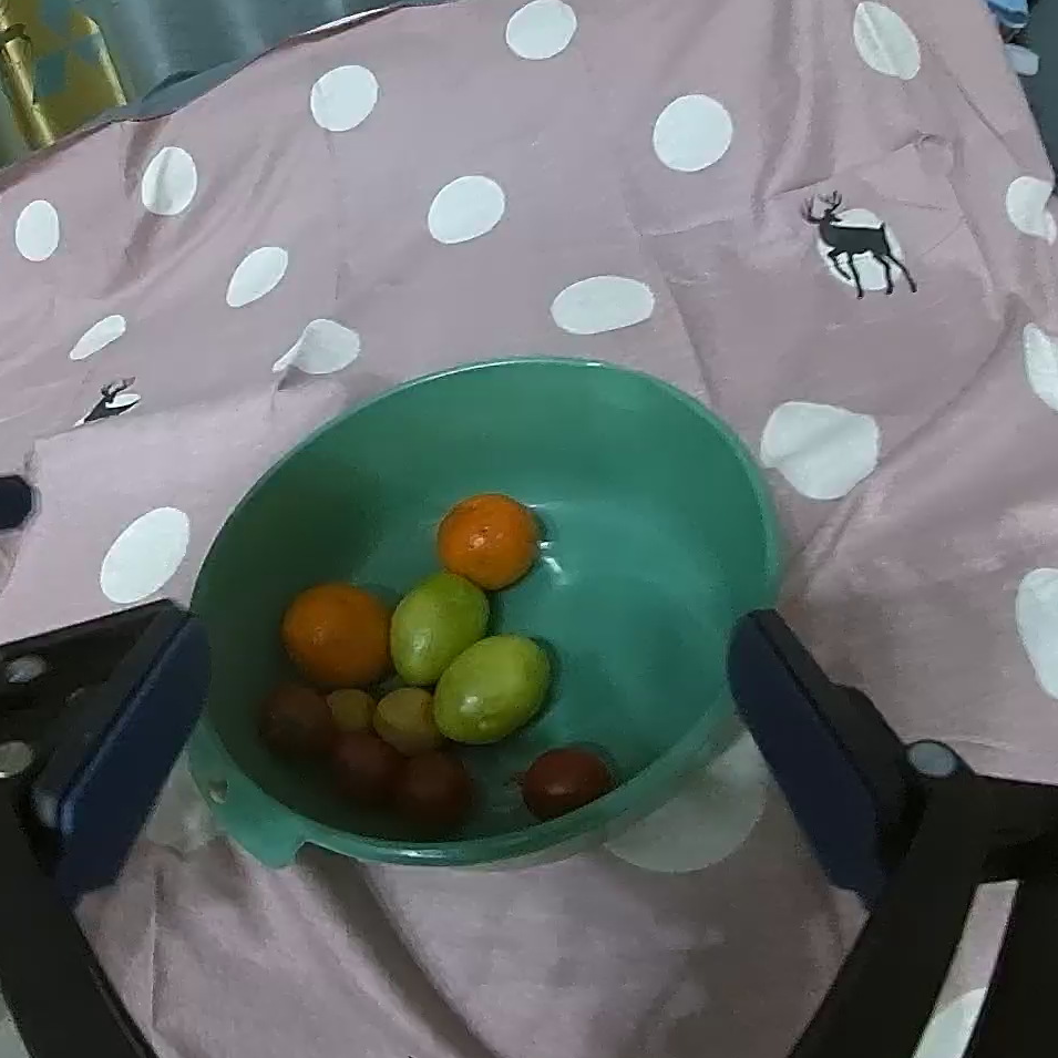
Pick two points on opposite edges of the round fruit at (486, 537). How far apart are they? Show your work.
Physical span ≈ 4.2 cm
Edges: (445, 516), (533, 562)
Span in the image = √((533 − 445)² + (562 − 516)²) = 99 px
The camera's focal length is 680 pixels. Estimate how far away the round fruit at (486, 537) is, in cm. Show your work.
Distance from the camera = focal length × physical span ÷ span in the image = 680 × 4.2 ÷ 99 = 28.8 cm
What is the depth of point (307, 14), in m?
0.877
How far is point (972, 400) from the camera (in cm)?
29.6
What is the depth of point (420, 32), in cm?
57.8
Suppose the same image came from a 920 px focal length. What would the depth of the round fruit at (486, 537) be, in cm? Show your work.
Distance from the camera = focal length × physical span ÷ span in the image = 920 × 4.2 ÷ 99 = 39.0 cm
